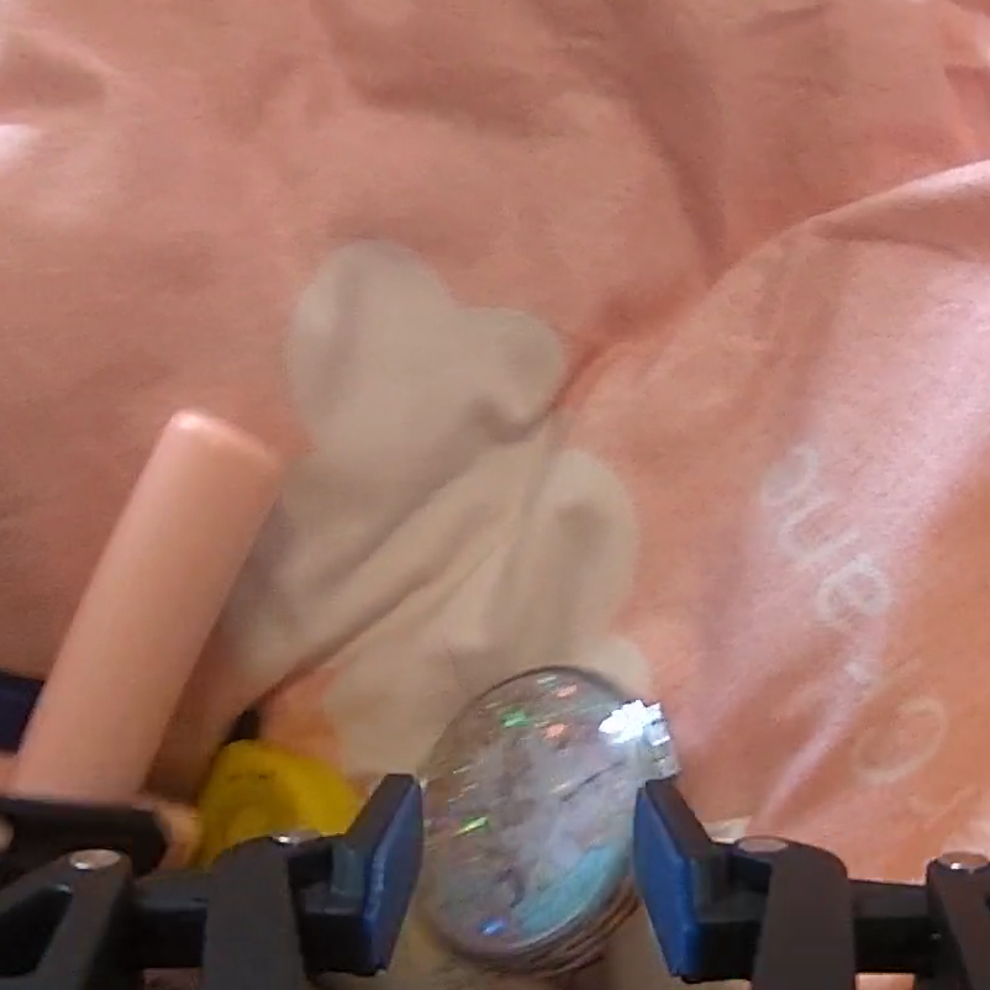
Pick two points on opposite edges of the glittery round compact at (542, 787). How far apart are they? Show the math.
Actual size ≈ 6.9 cm
Edge pixels: (487, 964), (580, 670)
Size in pixels = sqrt((580 - 487)^2 + (964 - 670)^2) = 308 px
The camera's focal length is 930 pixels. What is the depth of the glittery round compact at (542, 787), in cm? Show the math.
Depth = focal length * actual size / size in pixels = 930 * 6.9 / 308 = 20.8 cm
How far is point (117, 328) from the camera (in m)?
0.179
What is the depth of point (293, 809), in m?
0.204
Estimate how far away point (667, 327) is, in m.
0.234
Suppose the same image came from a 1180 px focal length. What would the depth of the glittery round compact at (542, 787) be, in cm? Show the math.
Depth = focal length * actual size / size in pixels = 1180 * 6.9 / 308 = 26.4 cm
